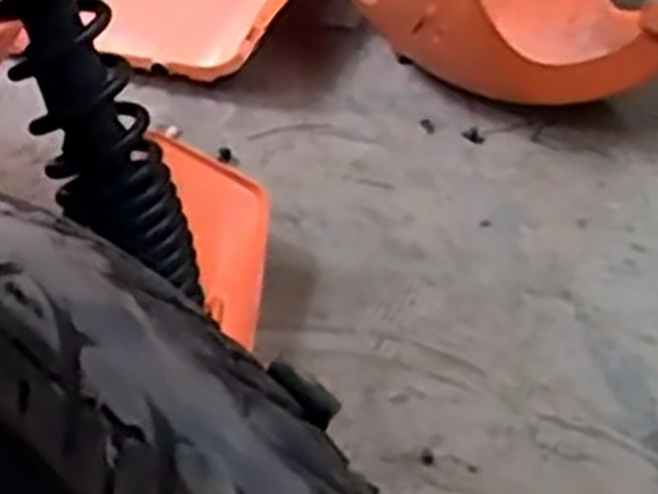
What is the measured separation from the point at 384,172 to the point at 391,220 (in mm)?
57

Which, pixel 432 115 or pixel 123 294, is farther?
pixel 432 115

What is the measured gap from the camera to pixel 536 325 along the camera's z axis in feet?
2.649

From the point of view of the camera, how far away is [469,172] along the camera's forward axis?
929mm

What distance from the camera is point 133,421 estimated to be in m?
0.279

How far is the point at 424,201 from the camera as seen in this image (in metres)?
0.905

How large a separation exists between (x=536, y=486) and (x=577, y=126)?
383 millimetres

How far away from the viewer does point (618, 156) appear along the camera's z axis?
93.7 centimetres

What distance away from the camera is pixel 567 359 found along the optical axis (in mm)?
784

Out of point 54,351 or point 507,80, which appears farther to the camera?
point 507,80

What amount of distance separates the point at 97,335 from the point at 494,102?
28.88 inches

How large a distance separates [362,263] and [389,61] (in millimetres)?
250

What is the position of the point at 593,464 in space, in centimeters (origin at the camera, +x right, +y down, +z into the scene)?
(17.1, 14.0, 71.7)

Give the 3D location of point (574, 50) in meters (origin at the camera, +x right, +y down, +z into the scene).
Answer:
(0.225, -0.181, 0.996)

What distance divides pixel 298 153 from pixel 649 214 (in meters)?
0.302

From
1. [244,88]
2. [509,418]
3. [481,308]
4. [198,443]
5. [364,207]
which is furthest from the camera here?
[244,88]

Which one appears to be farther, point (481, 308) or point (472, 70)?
point (472, 70)

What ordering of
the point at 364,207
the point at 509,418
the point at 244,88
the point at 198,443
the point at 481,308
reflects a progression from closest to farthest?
the point at 198,443 < the point at 509,418 < the point at 481,308 < the point at 364,207 < the point at 244,88

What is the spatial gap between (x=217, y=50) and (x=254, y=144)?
0.329ft

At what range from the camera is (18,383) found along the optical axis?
293 millimetres

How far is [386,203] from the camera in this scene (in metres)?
0.911

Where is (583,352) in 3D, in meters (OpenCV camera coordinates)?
(0.182, 0.075, 0.789)

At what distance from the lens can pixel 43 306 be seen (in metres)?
0.298
